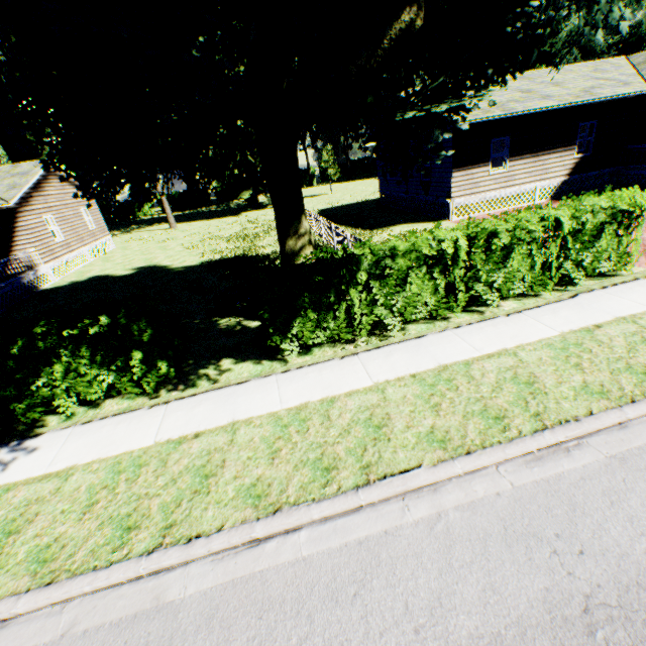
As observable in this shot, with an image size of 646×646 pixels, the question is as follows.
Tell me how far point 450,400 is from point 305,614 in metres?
3.53

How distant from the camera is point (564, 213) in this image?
7410 millimetres

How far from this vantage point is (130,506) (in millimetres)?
4508

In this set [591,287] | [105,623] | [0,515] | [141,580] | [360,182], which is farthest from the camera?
[360,182]

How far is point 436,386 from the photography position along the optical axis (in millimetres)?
5719

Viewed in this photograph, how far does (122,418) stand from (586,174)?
934 inches

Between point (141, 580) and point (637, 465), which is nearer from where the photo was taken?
point (141, 580)

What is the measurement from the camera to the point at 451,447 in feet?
14.9

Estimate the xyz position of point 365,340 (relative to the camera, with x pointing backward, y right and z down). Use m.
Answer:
(-7.62, 1.01, 0.42)

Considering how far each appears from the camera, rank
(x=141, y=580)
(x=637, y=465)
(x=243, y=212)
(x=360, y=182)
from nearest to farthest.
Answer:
(x=141, y=580)
(x=637, y=465)
(x=243, y=212)
(x=360, y=182)

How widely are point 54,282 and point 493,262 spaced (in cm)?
2314

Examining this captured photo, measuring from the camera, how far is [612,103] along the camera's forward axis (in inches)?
646

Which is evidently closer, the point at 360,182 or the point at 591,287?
the point at 591,287

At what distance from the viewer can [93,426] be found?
624 cm

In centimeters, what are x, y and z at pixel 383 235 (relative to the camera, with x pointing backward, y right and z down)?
(-1673, 311, -452)

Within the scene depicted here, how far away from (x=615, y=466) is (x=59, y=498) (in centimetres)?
769

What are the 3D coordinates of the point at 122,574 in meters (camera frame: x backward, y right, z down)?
(-3.71, -2.30, 2.90)

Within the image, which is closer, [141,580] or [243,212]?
[141,580]

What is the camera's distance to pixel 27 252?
17609mm

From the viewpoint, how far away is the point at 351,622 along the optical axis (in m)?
3.10

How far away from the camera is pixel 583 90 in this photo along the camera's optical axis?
15906 millimetres

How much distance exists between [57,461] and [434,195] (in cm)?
1911

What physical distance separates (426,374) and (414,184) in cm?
1731
